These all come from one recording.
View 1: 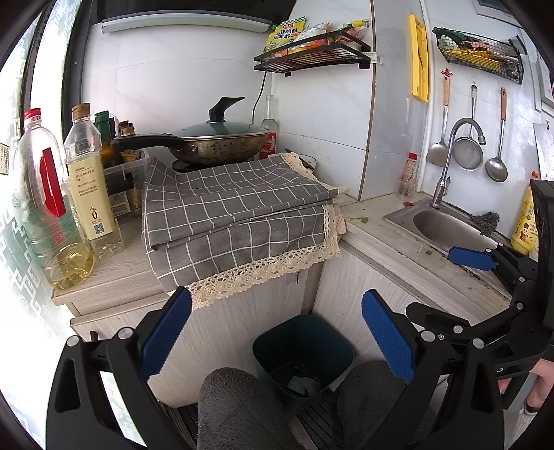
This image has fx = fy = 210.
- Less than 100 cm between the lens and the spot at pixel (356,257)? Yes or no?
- yes
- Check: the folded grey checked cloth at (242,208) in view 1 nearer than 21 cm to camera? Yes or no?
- no
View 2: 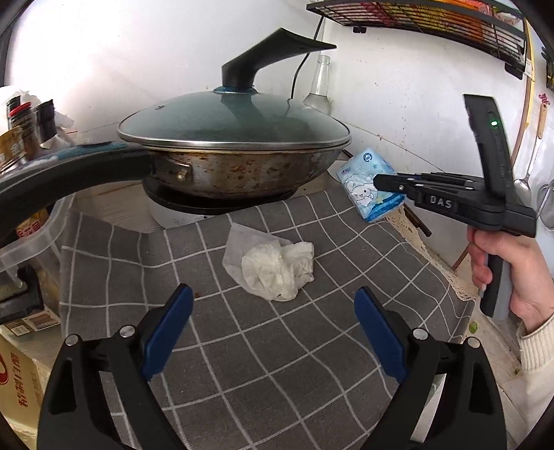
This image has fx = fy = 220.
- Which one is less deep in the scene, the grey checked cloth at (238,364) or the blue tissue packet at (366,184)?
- the grey checked cloth
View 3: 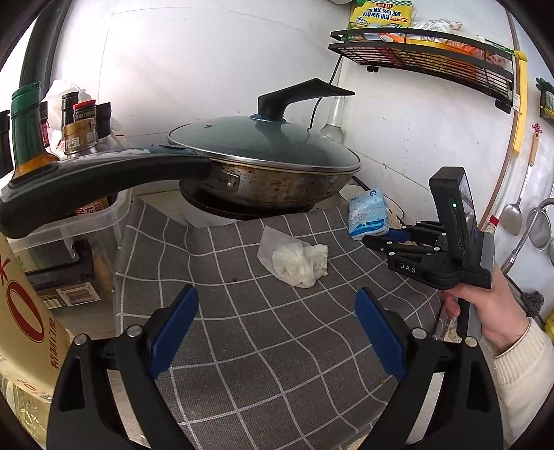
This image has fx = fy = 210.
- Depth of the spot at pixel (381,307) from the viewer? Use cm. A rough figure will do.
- approximately 9 cm
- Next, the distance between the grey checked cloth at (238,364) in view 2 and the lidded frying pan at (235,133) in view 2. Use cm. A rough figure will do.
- approximately 17 cm
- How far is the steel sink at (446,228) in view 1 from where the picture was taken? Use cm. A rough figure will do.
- approximately 54 cm
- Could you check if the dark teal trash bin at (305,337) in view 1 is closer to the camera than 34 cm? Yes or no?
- no
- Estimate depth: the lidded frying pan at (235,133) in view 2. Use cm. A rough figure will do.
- approximately 16 cm
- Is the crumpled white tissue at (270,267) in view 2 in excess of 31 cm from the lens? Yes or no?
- no
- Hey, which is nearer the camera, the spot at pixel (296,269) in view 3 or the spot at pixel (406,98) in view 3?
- the spot at pixel (296,269) in view 3
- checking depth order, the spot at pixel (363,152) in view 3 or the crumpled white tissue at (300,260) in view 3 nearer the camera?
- the crumpled white tissue at (300,260) in view 3
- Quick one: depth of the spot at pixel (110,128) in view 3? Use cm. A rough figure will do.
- approximately 20 cm
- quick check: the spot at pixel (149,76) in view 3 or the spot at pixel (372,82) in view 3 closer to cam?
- the spot at pixel (149,76) in view 3
